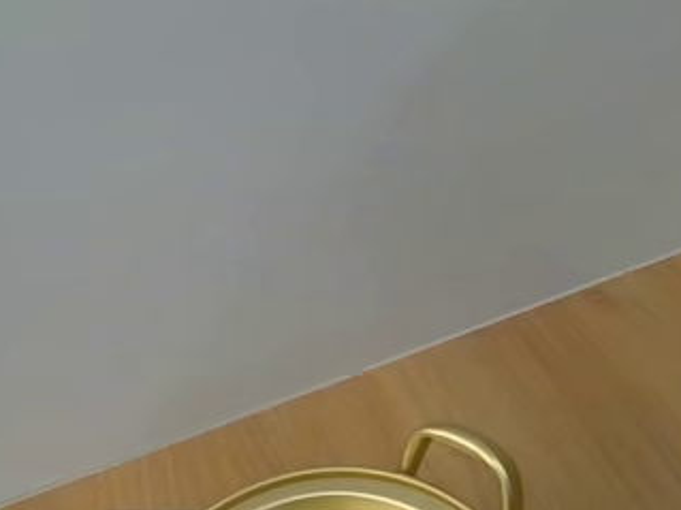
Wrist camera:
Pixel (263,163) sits 38 centimetres from the camera.
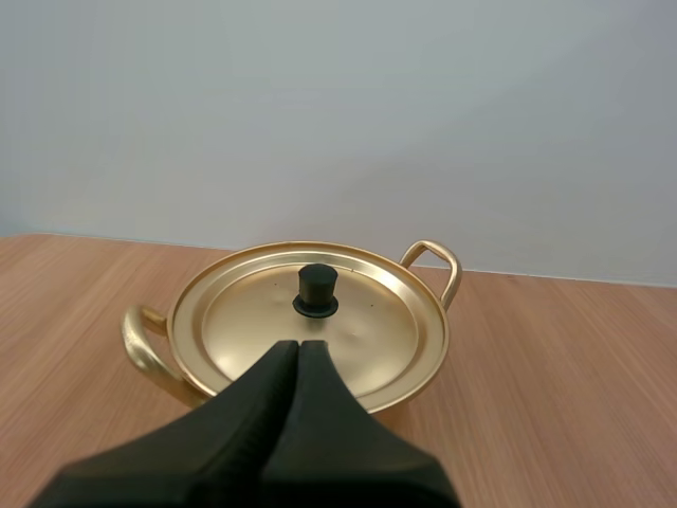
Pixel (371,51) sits 34 centimetres from the camera.
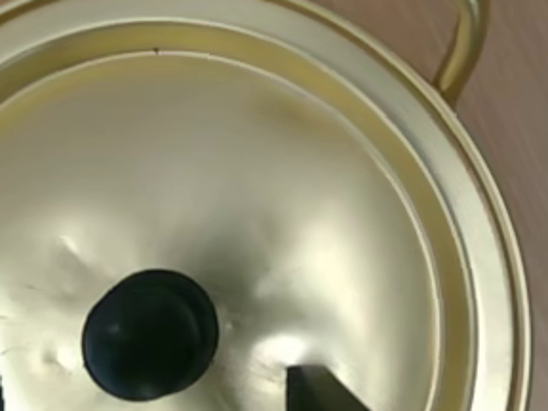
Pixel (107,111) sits 18 centimetres from the camera.
